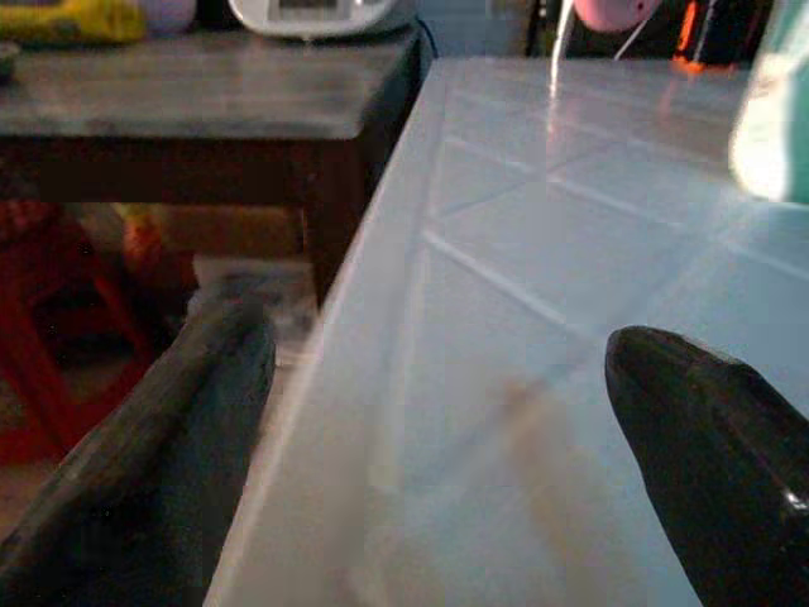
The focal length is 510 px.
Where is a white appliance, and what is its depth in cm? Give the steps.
Pixel: (307, 19)
Opposite edges: (242, 20), (411, 20)
Apparent span = 411 - 242 = 169 px
True span ~ 25.3 cm
Distance = focal length * true span / apparent span = 510 * 25.3 / 169 = 76.3 cm
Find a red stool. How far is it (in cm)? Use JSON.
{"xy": [48, 258], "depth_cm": 85.5}
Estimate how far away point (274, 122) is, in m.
0.416
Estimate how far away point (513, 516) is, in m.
0.118
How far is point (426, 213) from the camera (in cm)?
26.0
